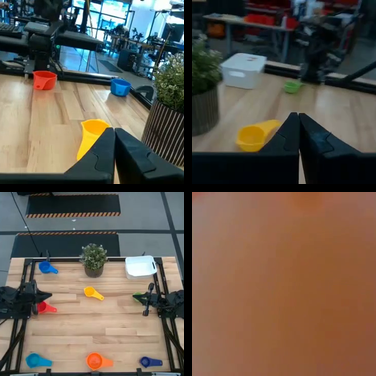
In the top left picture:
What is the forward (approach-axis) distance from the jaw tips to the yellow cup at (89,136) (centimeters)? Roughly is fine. 22 centimeters
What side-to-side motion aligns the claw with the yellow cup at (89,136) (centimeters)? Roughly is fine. left 3 centimeters
